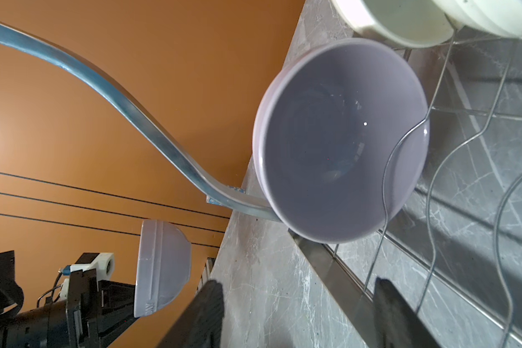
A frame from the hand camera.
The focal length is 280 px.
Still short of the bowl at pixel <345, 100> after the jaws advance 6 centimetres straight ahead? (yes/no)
yes

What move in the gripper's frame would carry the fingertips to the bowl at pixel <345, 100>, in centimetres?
3.1 centimetres right, 2.0 centimetres up and 12.5 centimetres forward

